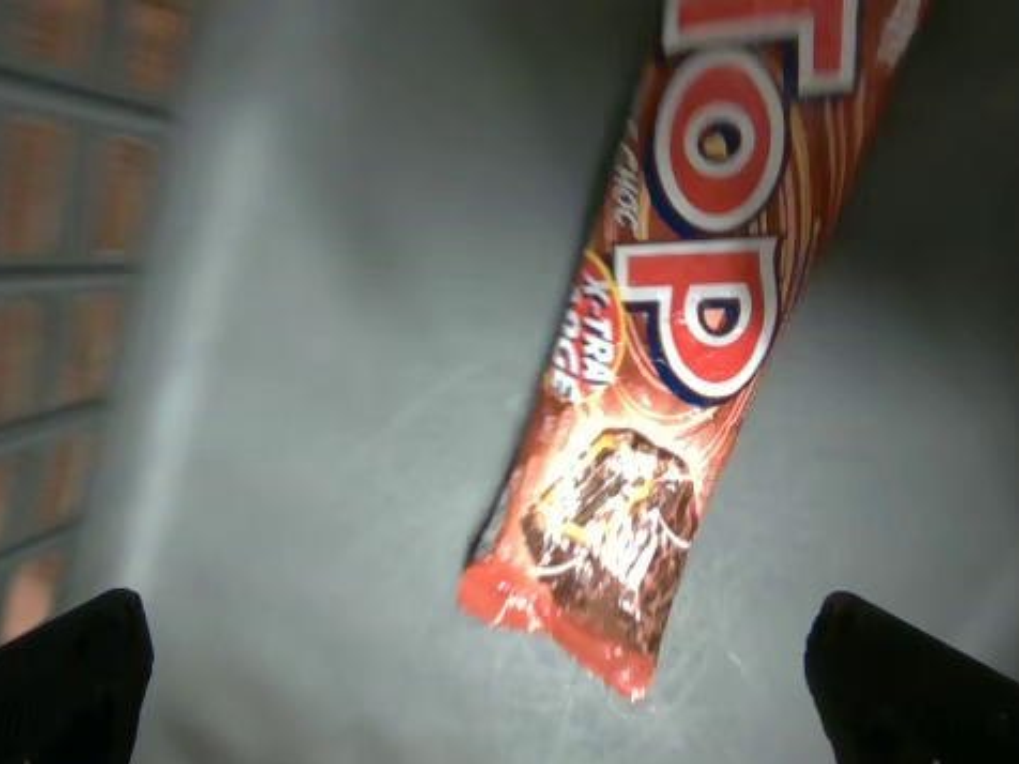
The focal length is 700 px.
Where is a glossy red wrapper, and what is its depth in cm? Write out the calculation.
Position in the image: (763, 84)
Opposite edges: (578, 269), (768, 346)
Size in the image = sqrt((768 - 578)**2 + (346 - 269)**2) = 205 px
Physical size ~ 4.1 cm
Depth = focal length * physical size / size in the image = 700 * 4.1 / 205 = 14.0 cm
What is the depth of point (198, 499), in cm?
19.1
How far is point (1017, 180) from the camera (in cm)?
13.4
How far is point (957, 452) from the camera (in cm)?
14.7
